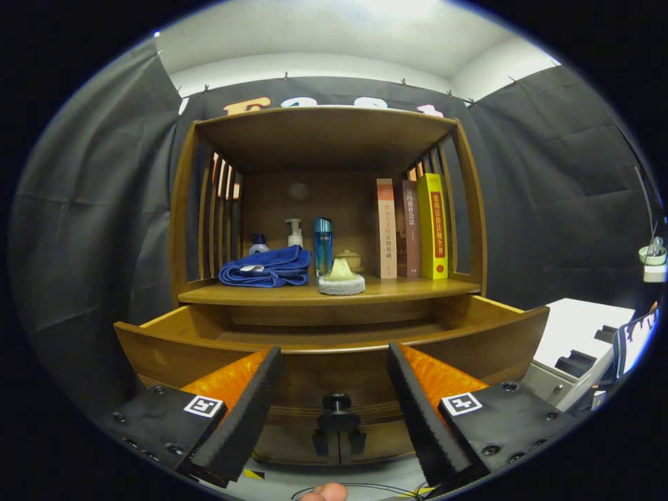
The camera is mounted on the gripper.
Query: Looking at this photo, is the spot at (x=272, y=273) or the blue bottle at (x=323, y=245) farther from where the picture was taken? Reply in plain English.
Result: The blue bottle at (x=323, y=245) is the farther one.
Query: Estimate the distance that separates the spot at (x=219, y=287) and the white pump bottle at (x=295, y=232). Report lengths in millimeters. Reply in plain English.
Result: approx 335 mm
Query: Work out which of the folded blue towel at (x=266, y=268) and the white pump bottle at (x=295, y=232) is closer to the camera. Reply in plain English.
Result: The folded blue towel is nearer the lens.
